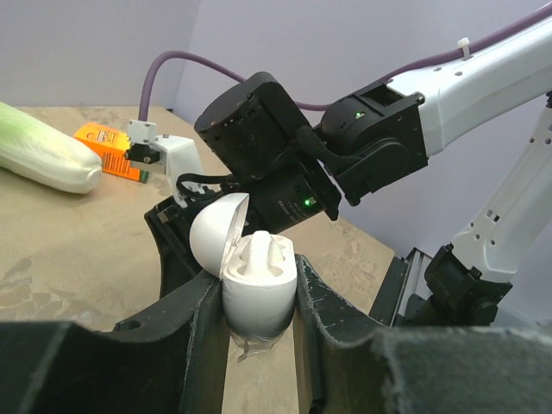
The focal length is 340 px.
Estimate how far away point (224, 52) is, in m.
0.826
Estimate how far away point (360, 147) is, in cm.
24.9
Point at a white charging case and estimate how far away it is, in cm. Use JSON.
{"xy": [254, 265], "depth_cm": 10.6}
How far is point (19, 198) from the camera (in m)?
0.414
